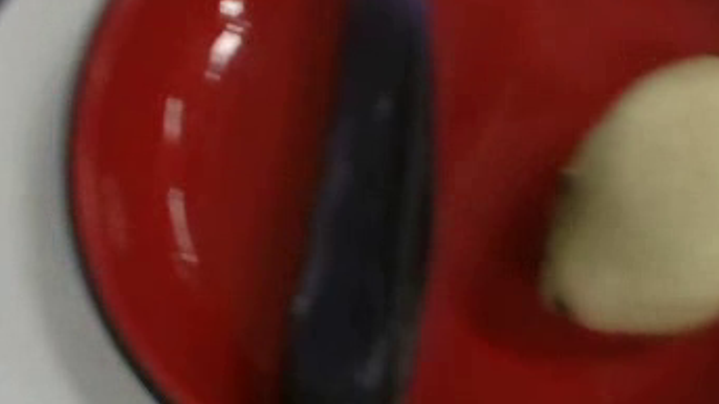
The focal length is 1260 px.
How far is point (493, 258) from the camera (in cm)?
40.1
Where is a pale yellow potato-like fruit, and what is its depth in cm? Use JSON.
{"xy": [694, 191], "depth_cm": 34.0}
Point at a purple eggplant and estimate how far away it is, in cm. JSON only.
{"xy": [365, 264], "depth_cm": 36.6}
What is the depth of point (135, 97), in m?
0.408
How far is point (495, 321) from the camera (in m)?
0.394
